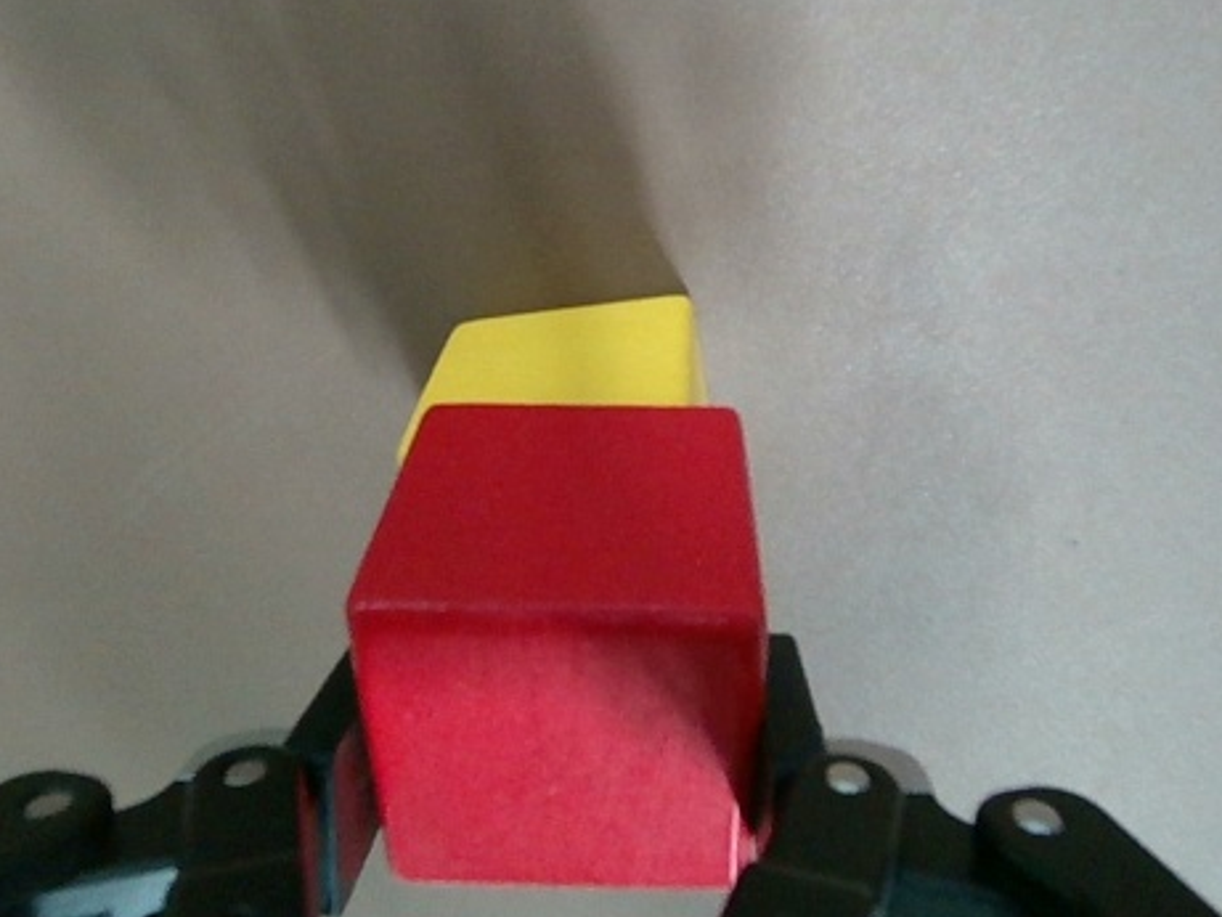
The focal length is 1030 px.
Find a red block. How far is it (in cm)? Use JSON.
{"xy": [557, 605], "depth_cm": 12.3}
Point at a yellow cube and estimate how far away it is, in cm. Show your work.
Position in the image: (611, 353)
Edge pixels: (422, 391), (698, 342)
Span in the image = sqrt((698 - 422)^2 + (391 - 342)^2) = 280 px
Actual span: about 5.2 cm
Depth = focal length * actual span / span in the image = 1030 * 5.2 / 280 = 19.1 cm
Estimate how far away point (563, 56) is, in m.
0.19
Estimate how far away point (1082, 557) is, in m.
0.23
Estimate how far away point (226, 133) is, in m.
0.20
